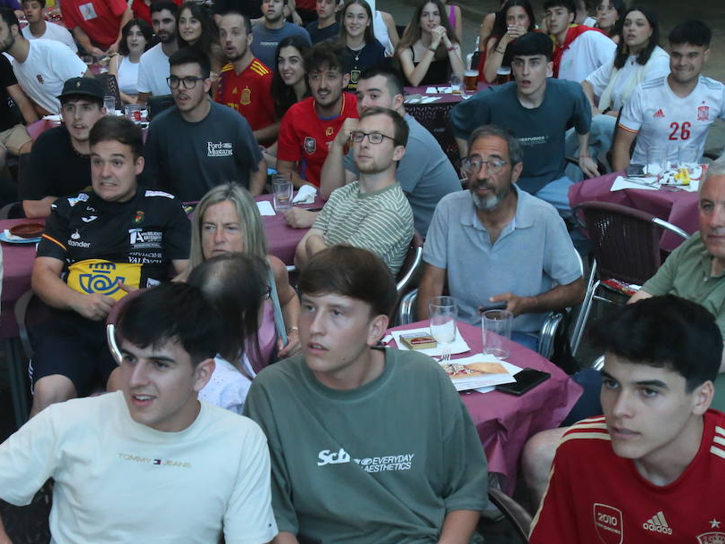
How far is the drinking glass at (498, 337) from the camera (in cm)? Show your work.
Edge pixels: (503, 309), (497, 358)
Actual size ≈ 18.1 cm
Size in the image = sqrt((503 - 497)^2 + (358 - 309)^2) = 49 px
Focal length ≈ 970 px
Distance from the camera = focal length * actual size / size in the image = 970 * 18.1 / 49 = 358.3 cm
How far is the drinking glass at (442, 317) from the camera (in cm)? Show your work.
Edge pixels: (442, 295), (443, 346)
Actual size ≈ 19.1 cm
Size in the image = sqrt((443 - 442)^2 + (346 - 295)^2) = 51 px
Distance from the camera = focal length * actual size / size in the image = 970 * 19.1 / 51 = 363.3 cm
